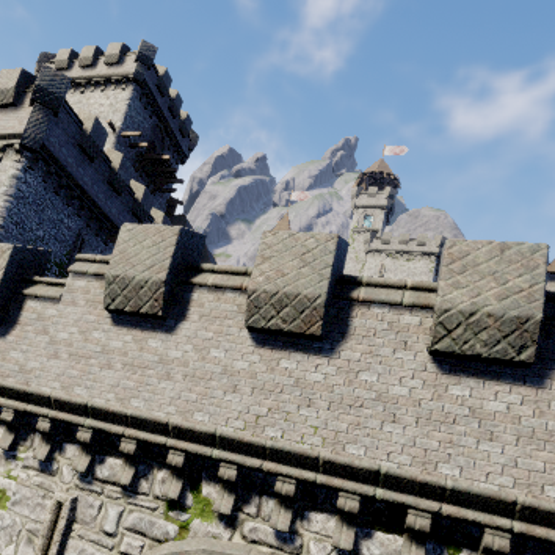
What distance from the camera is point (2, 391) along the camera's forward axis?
9623 mm

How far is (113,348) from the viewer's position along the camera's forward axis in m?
9.49

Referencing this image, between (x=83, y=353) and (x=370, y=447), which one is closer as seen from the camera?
(x=370, y=447)

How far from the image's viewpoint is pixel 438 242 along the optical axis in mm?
82188

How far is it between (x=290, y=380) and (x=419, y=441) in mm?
2181

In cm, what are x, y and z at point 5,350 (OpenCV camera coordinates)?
(-593, 157, 1002)

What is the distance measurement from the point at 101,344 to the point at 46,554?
13.7ft

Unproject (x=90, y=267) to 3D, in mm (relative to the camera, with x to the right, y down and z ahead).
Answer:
(-4057, -214, 10459)

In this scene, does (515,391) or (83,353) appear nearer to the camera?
(515,391)

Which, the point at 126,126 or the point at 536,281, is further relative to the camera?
the point at 126,126

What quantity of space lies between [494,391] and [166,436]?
5.32m

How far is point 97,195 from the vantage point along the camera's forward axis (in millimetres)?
27146

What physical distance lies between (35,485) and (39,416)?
141 centimetres

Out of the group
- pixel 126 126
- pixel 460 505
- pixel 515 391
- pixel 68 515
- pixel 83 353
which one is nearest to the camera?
pixel 460 505

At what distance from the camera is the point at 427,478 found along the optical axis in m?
7.49

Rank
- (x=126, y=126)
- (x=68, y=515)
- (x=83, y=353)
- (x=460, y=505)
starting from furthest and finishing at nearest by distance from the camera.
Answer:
(x=126, y=126)
(x=83, y=353)
(x=68, y=515)
(x=460, y=505)

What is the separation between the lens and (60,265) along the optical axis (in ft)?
81.6

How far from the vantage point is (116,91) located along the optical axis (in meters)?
41.1

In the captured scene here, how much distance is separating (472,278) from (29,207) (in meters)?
20.6

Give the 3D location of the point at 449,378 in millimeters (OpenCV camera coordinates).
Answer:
(2575, 1616, 8164)

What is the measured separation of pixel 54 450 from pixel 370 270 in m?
76.1

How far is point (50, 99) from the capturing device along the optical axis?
75.4ft

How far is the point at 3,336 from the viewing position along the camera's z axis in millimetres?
10188
